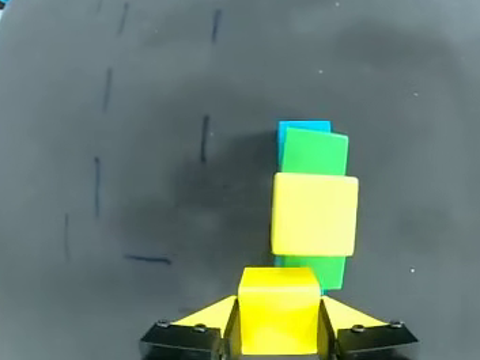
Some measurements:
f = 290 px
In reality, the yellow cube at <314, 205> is 0.03 meters wide.
